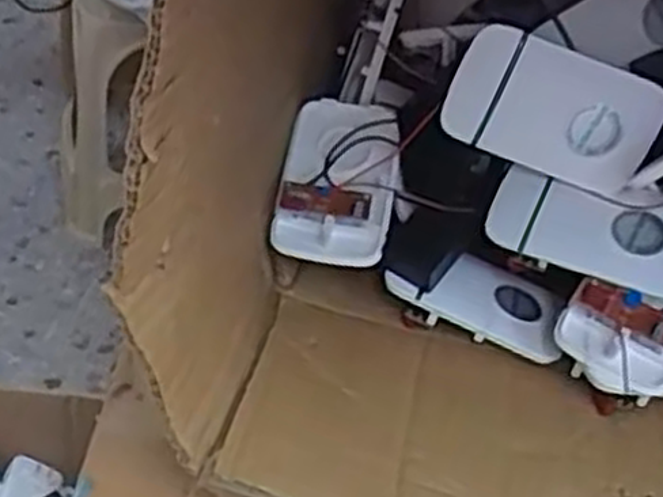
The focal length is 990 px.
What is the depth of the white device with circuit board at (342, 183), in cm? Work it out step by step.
Edges: (354, 103), (318, 264)
Actual size ≈ 8.5 cm
Size in pixels = √((354 - 318)² + (264 - 103)²) = 165 px
Distance = focal length × actual size / size in pixels = 990 × 8.5 / 165 = 51.0 cm
